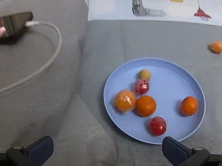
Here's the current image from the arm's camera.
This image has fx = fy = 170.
**Question:** farther from camera: the small yellow-green round fruit near (145, 74) or the plastic-wrapped orange near (124, 101)?
**Answer:** small yellow-green round fruit

**Question:** How wide is the bare orange near (145, 105), so I know how far to open the claw, in centimetres?
**Answer:** 3.9

**Question:** If you measured straight from the wrapped red fruit near (141, 86) to the small yellow-green round fruit near (145, 74) with a ruler, what would you get, in centimetres?
**Answer:** 4.2

